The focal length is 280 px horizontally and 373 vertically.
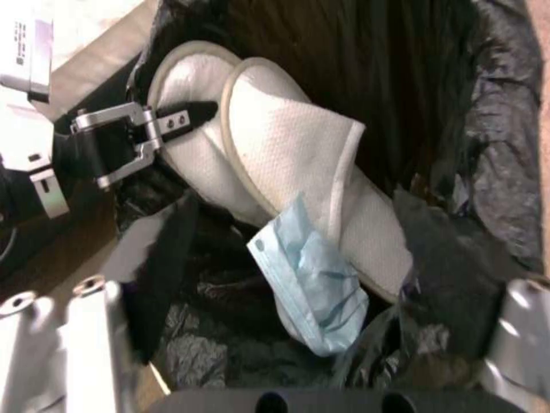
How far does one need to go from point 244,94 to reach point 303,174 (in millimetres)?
79

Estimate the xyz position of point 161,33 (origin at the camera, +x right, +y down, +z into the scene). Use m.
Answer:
(-0.094, -0.103, 0.223)

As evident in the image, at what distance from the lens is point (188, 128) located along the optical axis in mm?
242

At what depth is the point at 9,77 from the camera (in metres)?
0.182

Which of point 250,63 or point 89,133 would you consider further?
point 250,63

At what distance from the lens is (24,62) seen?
18.8cm

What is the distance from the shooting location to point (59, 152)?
19.4cm

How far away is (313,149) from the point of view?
26.7 cm

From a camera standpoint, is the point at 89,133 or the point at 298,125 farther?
the point at 298,125

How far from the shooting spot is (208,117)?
0.828 ft

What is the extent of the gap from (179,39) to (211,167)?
0.086m

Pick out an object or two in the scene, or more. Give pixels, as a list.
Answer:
- light-blue tissue (313, 286)

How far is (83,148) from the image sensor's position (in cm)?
19.8

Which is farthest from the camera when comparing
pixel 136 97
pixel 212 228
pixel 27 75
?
pixel 212 228

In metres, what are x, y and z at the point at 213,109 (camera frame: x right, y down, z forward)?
(-0.059, -0.065, 0.254)

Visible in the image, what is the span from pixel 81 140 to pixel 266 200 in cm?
15.0

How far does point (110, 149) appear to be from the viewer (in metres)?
0.209

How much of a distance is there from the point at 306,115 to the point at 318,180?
4.9cm
